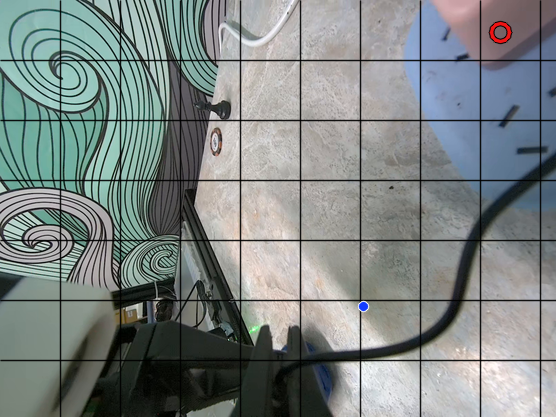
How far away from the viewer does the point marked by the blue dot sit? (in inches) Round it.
Roughly 6 inches.
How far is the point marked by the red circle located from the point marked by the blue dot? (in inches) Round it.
My estimate is 6 inches.
